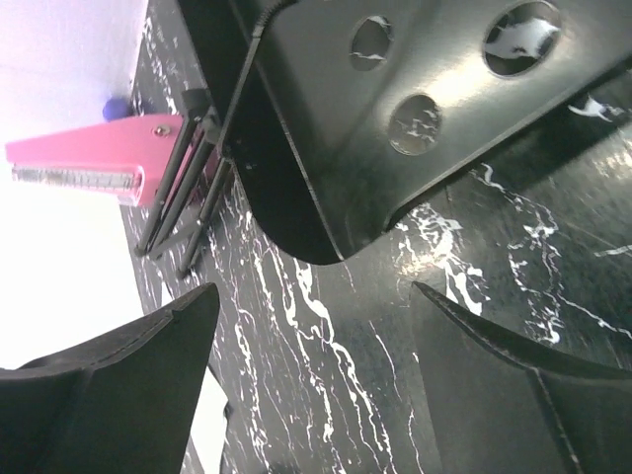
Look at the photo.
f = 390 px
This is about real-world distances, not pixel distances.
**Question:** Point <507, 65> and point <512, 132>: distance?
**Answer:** They're about 0.063 meters apart.

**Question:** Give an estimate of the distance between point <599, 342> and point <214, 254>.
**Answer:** Just about 0.409 meters.

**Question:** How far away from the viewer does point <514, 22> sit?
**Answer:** It's about 0.163 meters away.

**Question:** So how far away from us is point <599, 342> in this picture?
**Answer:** Estimated at 0.153 meters.

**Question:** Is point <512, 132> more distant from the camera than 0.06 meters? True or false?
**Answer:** True

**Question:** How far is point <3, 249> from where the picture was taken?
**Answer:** Maybe 0.866 meters.

